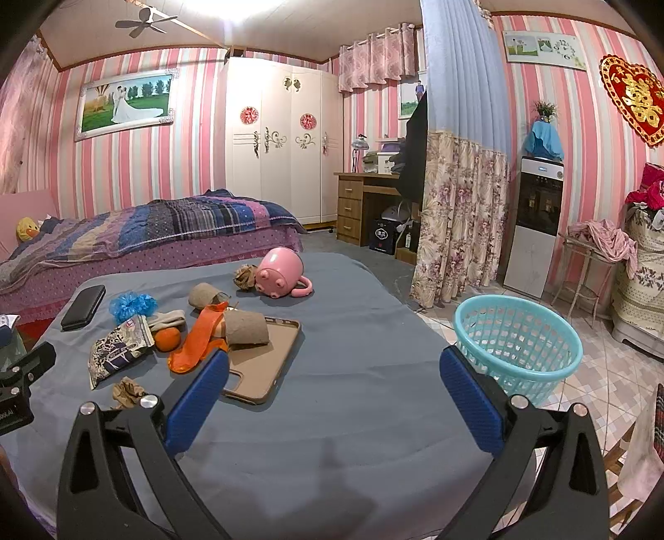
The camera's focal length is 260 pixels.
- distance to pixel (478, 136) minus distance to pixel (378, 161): -4.7 feet
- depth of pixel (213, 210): 4.1 feet
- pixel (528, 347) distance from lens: 1.3 feet
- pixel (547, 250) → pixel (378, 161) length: 6.2 feet
